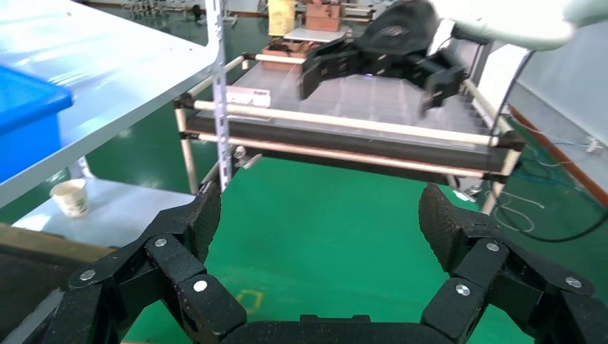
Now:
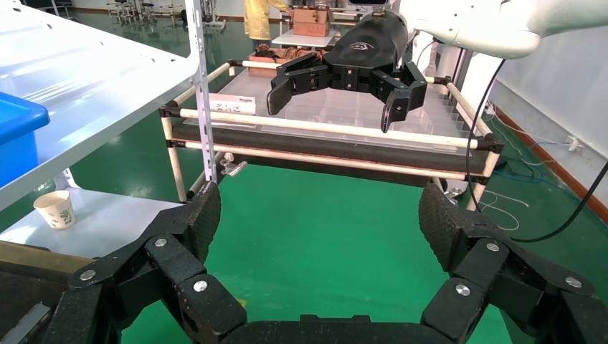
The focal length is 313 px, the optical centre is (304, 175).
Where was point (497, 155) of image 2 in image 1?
[517, 153]
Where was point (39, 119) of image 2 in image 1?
[62, 101]
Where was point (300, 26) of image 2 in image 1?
[313, 20]
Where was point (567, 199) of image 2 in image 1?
[584, 201]
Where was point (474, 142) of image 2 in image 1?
[494, 139]
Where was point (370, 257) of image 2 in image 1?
[387, 253]
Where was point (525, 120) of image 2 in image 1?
[542, 119]
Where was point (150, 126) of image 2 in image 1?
[162, 118]
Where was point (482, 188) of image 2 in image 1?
[500, 187]
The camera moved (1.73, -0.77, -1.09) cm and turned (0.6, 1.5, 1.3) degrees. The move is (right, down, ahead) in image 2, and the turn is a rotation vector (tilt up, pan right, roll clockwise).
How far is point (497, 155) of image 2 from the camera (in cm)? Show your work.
Match in image 1: (517, 153)
Lens distortion: small
Without the rotation = (517, 153) rotated by (-0.6, -1.5, -1.3) degrees = (505, 152)
Parallax in x = 505 − 497 = 8 px, too small to triangulate
Depth ≈ 90.5 cm
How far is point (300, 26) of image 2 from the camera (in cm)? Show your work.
Match in image 1: (313, 20)
Lens distortion: small
Without the rotation = (313, 20) rotated by (-0.6, -1.5, -1.3) degrees = (301, 24)
Parallax in y = 24 − 26 = -2 px, too small to triangulate
Depth ≈ 340.3 cm
